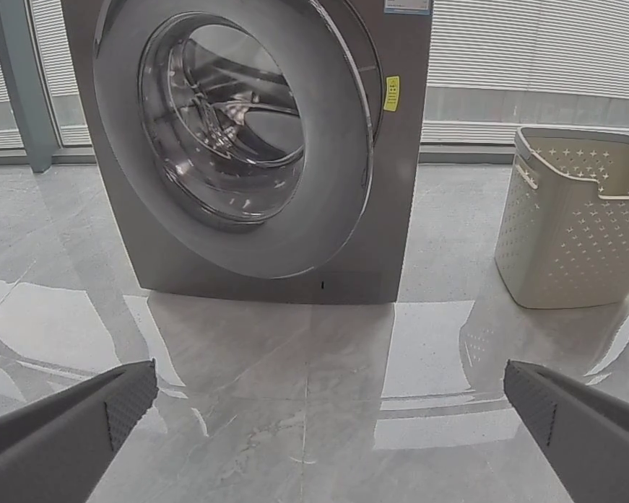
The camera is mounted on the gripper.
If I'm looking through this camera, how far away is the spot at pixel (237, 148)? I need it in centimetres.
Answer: 62.6 cm
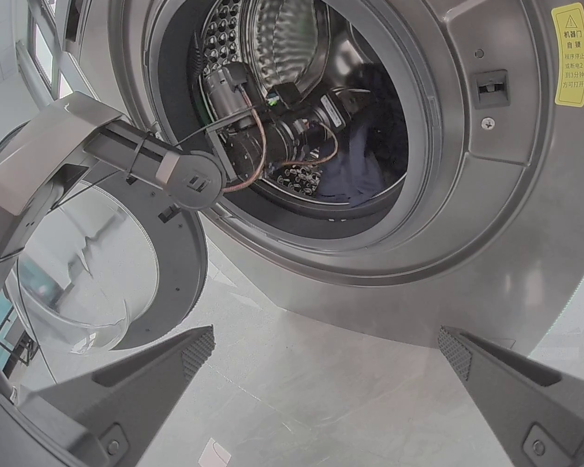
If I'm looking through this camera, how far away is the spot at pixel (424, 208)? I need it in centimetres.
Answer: 18.2 cm
